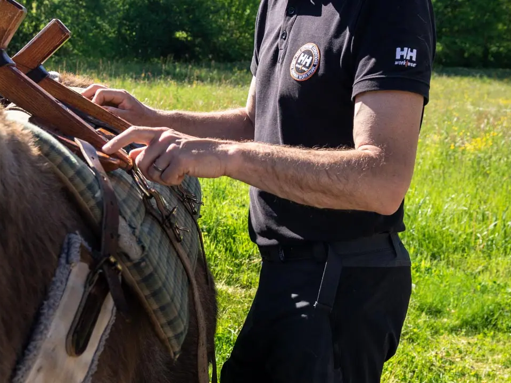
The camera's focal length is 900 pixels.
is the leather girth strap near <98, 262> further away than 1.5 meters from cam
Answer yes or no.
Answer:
No
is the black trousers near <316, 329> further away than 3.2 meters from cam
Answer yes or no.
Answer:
No
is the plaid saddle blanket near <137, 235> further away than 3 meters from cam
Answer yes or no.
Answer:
No
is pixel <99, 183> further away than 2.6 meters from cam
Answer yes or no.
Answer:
No
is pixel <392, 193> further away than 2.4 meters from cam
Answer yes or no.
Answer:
No
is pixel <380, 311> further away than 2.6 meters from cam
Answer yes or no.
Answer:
No
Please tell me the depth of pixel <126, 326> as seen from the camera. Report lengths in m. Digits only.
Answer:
1.2
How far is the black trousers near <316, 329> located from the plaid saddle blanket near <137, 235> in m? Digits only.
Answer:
0.4
